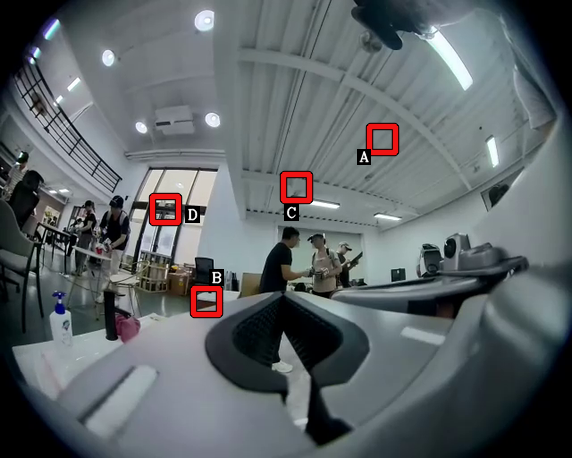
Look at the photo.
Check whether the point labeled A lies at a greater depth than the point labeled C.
no
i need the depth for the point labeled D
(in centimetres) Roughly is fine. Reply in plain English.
The point labeled D sits about 394 cm away.
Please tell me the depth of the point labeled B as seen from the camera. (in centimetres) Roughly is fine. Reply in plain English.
Depth: 114 cm.
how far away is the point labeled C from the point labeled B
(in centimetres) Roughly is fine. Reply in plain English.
My estimate is 237 cm.
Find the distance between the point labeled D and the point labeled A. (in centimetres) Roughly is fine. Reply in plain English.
Roughly 617 cm in a straight line.
